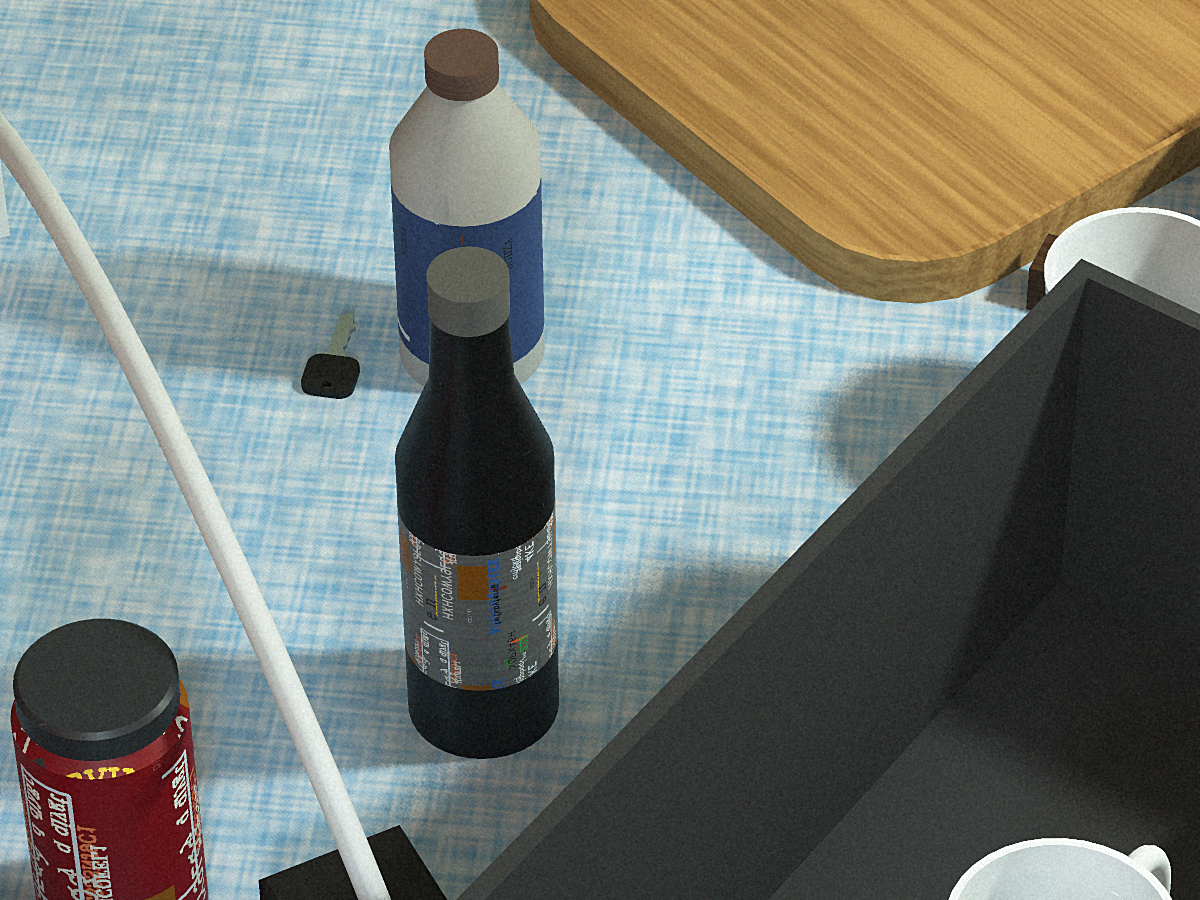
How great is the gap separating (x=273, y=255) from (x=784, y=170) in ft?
0.755

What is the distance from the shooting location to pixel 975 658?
1866mm

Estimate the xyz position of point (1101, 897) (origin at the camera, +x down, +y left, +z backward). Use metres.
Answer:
(0.159, -0.178, -1.675)

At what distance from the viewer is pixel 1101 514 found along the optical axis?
6.132ft

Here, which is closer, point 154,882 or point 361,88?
point 154,882

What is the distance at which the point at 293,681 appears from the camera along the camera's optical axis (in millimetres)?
1683

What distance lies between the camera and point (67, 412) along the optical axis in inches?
78.27

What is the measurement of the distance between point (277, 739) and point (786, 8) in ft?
1.619

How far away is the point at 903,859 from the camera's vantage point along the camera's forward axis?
1805mm

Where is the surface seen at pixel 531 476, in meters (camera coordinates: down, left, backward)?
(0.010, 0.026, -1.756)

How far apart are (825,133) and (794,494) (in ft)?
0.736

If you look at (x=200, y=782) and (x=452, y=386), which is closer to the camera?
(x=452, y=386)

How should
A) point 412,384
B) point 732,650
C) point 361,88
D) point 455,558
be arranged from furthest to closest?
point 361,88
point 412,384
point 455,558
point 732,650

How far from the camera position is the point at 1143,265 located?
1935 mm

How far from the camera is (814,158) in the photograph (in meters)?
2.095

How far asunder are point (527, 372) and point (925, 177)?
21.4 centimetres

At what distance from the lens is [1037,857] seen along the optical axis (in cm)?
166.5

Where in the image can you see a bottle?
(466,193)
